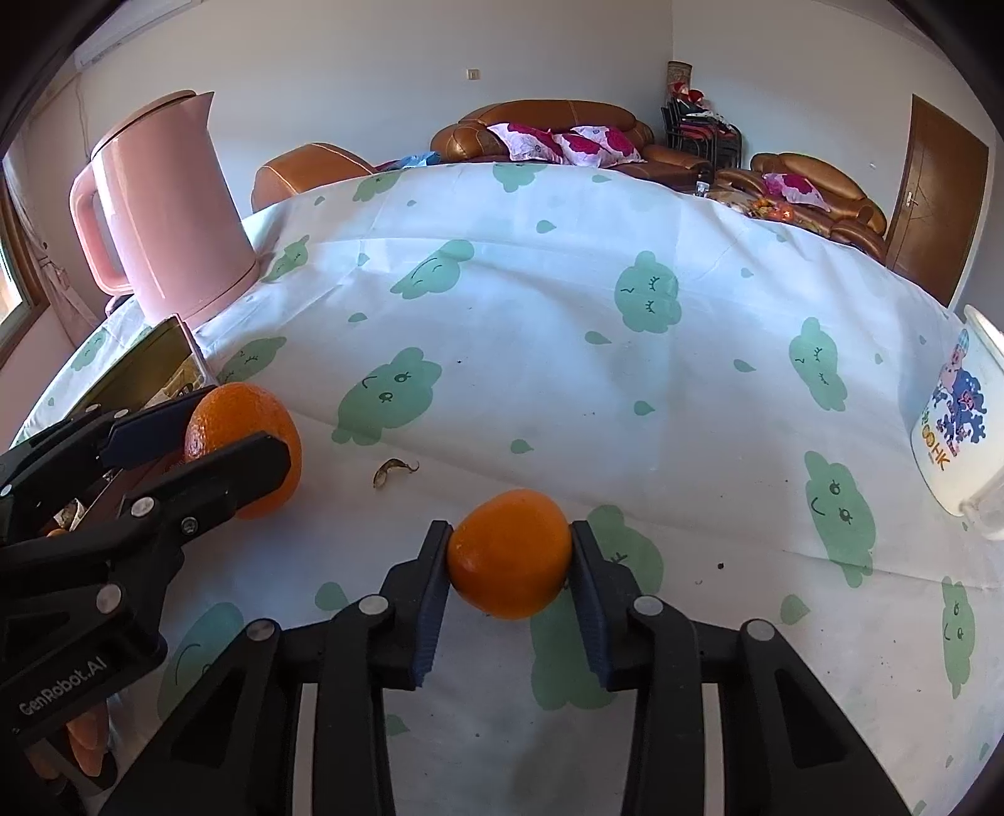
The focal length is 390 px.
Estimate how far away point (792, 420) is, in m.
0.153
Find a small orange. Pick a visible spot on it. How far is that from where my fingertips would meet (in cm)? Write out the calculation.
Where the fingertips would meet: pixel (509, 538), depth ≈ 12.9 cm
Small orange: pixel (510, 550), depth ≈ 9.5 cm
Forward = object depth - fingertip depth = 9.5 - 12.9 = -3.4 cm
Right of the fingertips ≈ 0.0 cm
Down from the fingertips ≈ -0.6 cm
Distance = √(forward² + right² + down²) = √((-3.4)² + 0.0² + (-0.6)²) = 3.5 cm
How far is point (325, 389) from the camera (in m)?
0.183
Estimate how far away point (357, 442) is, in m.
0.158
